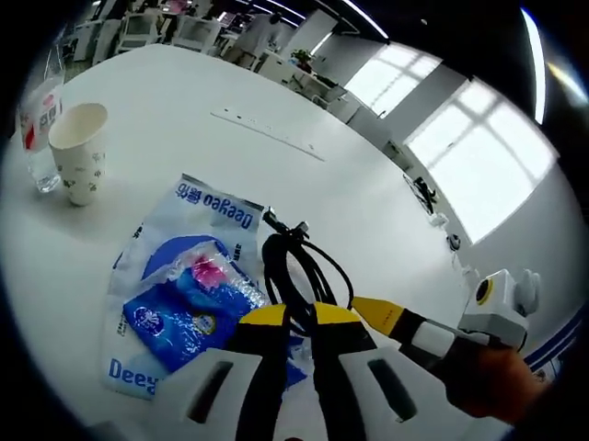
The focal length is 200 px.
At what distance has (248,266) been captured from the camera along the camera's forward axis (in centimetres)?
18.4

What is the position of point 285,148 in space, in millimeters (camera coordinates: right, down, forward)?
(-31, -149, 391)

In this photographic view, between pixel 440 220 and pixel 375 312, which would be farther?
pixel 440 220

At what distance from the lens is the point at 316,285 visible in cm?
16.9

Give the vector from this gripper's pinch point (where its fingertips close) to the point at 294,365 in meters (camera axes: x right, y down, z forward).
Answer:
(-0.002, 0.076, 0.010)

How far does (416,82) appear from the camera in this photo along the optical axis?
2.30 metres

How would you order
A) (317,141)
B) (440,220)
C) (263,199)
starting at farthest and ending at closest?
1. (440,220)
2. (317,141)
3. (263,199)

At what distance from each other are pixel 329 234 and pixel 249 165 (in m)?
0.17

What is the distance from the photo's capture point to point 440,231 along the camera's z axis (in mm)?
1128

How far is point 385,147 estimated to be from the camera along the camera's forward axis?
1.98 m

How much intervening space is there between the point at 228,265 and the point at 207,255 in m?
0.02

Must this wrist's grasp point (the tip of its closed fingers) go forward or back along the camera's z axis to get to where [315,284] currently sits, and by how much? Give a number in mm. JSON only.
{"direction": "forward", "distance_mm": 45}

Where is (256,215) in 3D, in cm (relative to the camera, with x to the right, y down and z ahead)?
(-4.9, -0.4, 21.1)

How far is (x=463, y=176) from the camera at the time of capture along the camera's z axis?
1.72 metres

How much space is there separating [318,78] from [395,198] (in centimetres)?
327.4

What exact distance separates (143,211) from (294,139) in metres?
0.38

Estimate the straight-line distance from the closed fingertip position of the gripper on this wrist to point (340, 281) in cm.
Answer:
15.1

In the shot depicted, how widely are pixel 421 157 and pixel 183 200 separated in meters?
2.87

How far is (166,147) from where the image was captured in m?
0.20

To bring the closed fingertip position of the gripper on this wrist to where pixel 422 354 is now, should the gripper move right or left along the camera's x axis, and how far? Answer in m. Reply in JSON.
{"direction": "right", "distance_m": 0.100}

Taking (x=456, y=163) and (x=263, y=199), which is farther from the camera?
(x=456, y=163)

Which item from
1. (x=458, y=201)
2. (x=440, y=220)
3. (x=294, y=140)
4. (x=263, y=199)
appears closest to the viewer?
(x=263, y=199)

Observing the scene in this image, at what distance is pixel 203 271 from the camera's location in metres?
0.14

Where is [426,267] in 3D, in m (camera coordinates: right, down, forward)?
(0.409, 0.158, 0.522)

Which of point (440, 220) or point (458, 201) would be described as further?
point (458, 201)

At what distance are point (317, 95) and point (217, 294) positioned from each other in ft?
11.44

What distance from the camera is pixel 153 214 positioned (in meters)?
0.14
